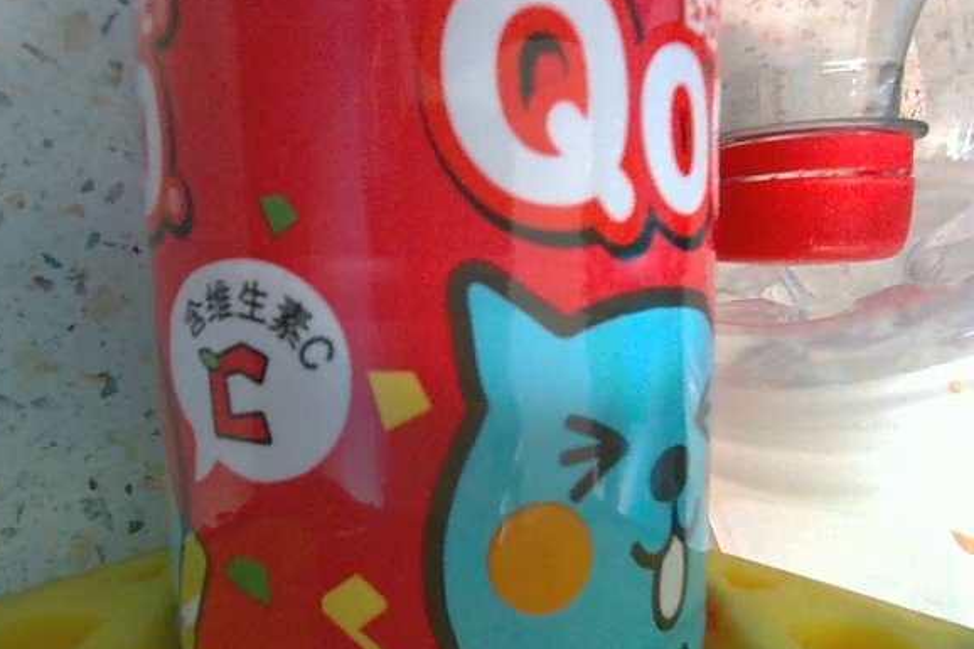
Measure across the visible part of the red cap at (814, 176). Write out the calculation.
True size: about 1.6 cm
Edges: (814, 128), (814, 262)
Size in pixels = 262 - 128 = 134 px
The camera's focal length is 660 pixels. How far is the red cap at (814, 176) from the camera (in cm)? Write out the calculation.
Distance from the camera = focal length * true size / size in pixels = 660 * 1.6 / 134 = 7.9 cm
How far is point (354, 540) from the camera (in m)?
0.050
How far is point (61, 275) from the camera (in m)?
0.087
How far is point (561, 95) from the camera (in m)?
0.046
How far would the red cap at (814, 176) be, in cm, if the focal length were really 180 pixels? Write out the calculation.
Distance from the camera = focal length * true size / size in pixels = 180 * 1.6 / 134 = 2.1 cm
